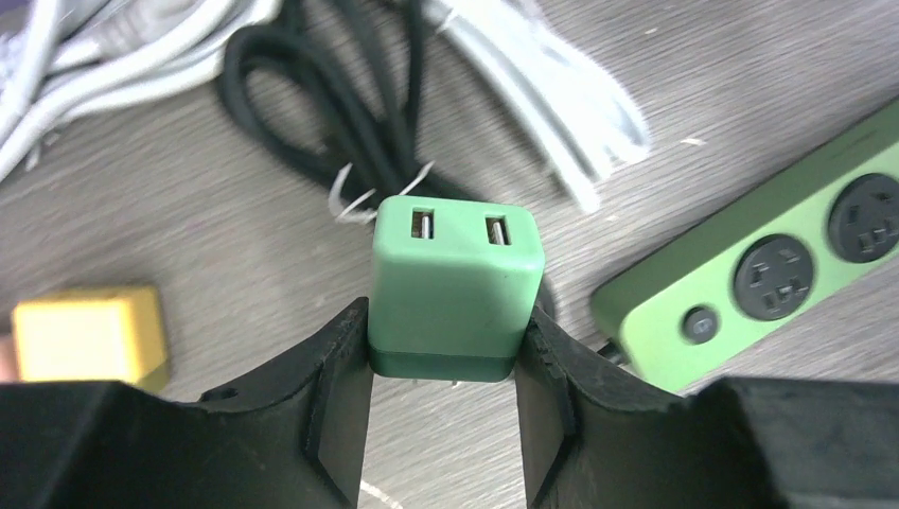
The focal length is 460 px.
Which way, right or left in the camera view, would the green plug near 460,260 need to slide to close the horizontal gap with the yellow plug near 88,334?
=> left
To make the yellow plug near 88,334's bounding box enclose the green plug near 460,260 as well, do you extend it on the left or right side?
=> right
